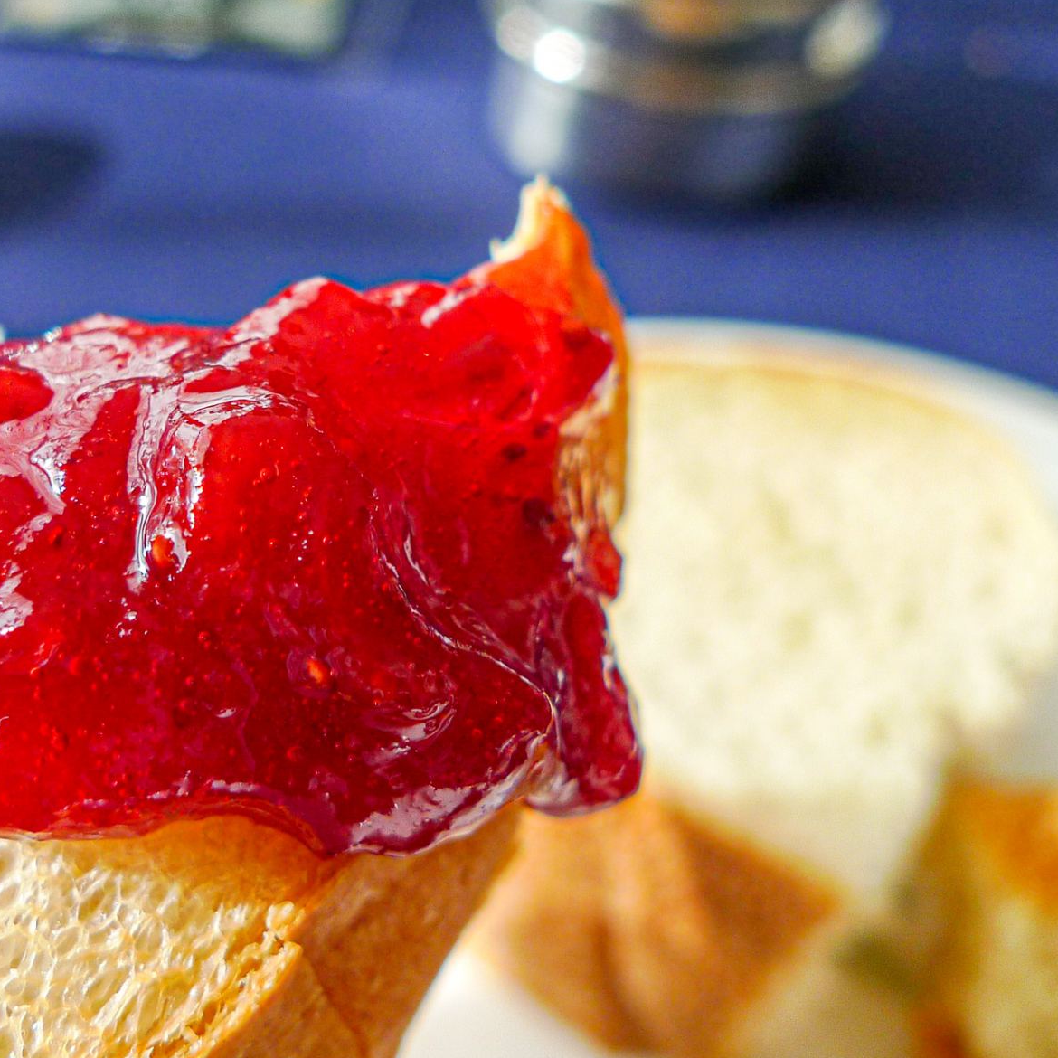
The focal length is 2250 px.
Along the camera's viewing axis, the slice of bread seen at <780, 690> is 202 millimeters out.
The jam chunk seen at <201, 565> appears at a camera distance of 123 millimeters.
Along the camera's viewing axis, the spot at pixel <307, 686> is 124 millimeters out.
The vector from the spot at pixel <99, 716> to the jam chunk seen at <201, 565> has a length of 10 millimeters.
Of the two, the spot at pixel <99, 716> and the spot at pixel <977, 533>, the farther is the spot at pixel <977, 533>.
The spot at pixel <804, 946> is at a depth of 189 millimeters.
